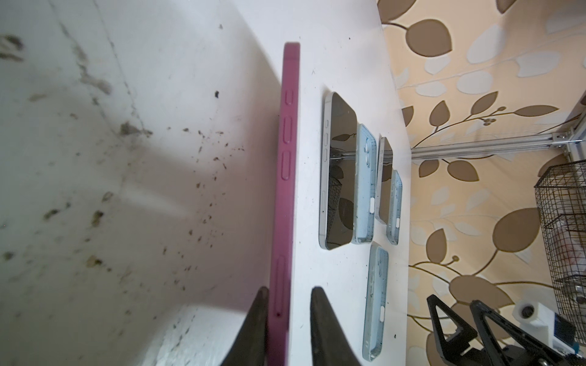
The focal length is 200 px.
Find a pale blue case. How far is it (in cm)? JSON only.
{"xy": [367, 153], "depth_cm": 31.9}
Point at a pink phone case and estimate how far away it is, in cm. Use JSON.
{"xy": [279, 290], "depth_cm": 7.4}
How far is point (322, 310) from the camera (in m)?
0.08
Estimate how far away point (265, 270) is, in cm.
13.2
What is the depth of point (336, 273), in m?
0.22
